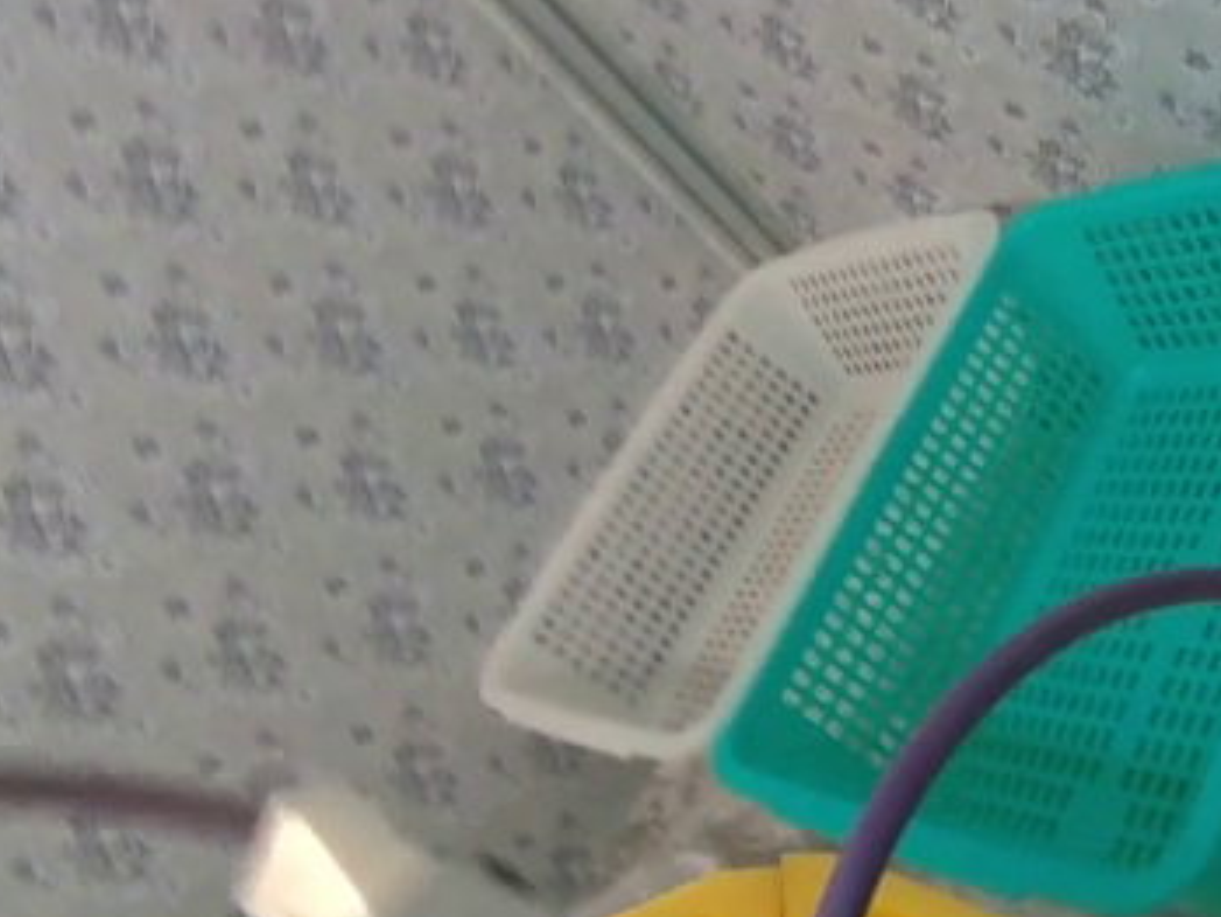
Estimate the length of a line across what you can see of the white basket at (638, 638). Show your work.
Actual size ≈ 35.5 cm
Edges: (572, 741), (901, 225)
Size in the image = sqrt((901 - 572)^2 + (741 - 225)^2) = 612 px
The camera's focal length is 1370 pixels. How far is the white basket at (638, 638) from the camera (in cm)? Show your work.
Distance from the camera = focal length * actual size / size in the image = 1370 * 35.5 / 612 = 79.5 cm
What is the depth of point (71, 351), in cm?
70.0
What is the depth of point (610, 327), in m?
0.895
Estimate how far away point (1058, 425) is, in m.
0.730
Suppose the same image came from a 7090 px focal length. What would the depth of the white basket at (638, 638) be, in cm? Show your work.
Distance from the camera = focal length * actual size / size in the image = 7090 * 35.5 / 612 = 411.3 cm
